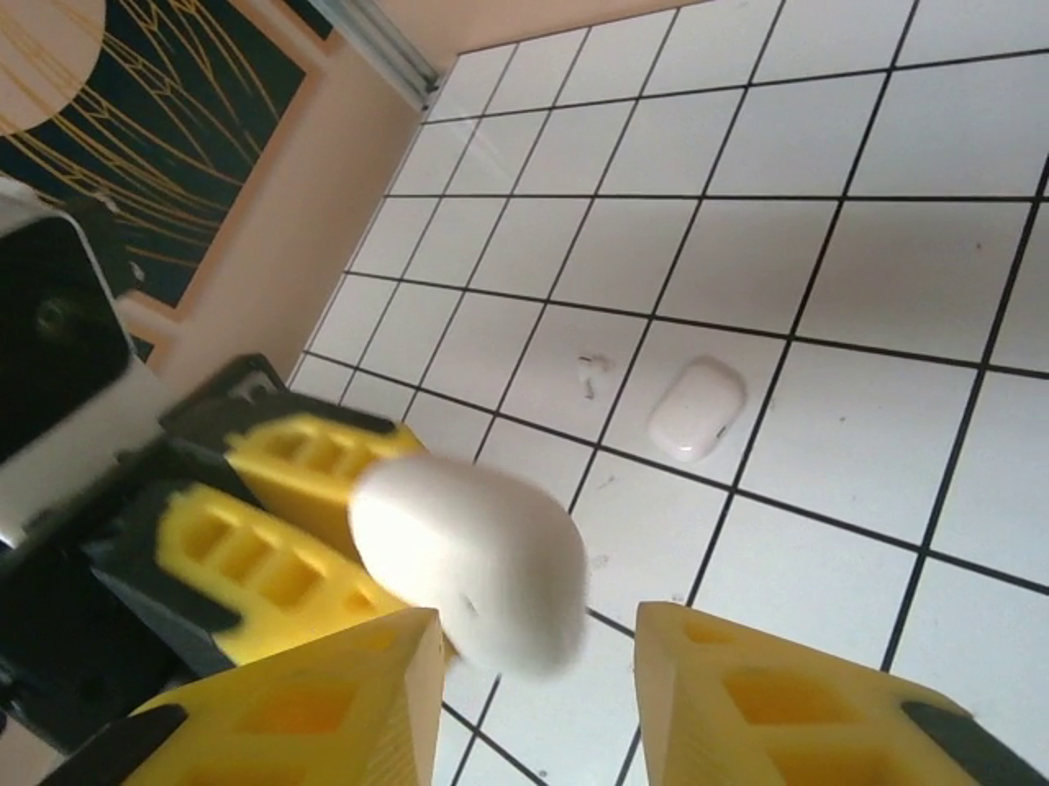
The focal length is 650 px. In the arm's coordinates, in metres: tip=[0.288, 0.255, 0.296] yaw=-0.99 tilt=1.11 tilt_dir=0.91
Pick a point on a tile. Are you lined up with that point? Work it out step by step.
Tile: at (854, 442)
Spot straight below the gripper: (879, 734)
Gap right in the picture ≈ 0.026 m (as if seen from straight overhead; perspective puts the point's pixel left of the landing spot)
Gap up in the picture ≈ 0.140 m
Picture right, in the arm's axes = (cos(yaw), sin(yaw)) = (cos(-0.99), sin(-0.99)) = (0.549, -0.836)
Picture up, in the arm's axes = (-sin(yaw), cos(yaw)) = (0.836, 0.549)
Move = gap right × picture right + gap up × picture up = 0.026 × (0.549, -0.836) + 0.140 × (0.836, 0.549) = (0.131, 0.055) m
New position = tip + move = (0.288, 0.255) + (0.131, 0.055) = (0.419, 0.310) m
Distance to move = √(0.131² + 0.055²) = 0.142 m
Lined up (within 0.02 m)? 0.142 ≥ 0.02, so no
